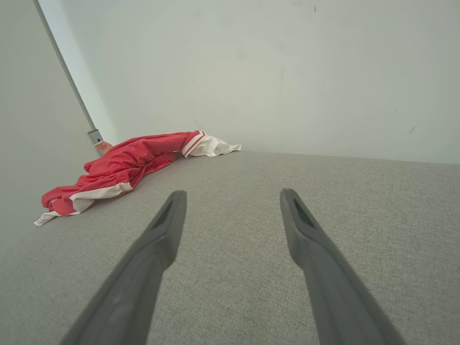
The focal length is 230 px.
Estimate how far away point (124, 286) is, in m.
0.06
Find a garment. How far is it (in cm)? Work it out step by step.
Location: (140, 156)
Opposite edges: (42, 201), (207, 135)
Span in the image = sqrt((207 - 42)^2 + (201 - 135)^2) = 178 px
Actual span ≈ 36.3 cm
Distance = focal length * actual span / span in the image = 230 * 36.3 / 178 = 46.9 cm
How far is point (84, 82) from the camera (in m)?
0.98
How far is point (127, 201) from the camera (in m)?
0.40
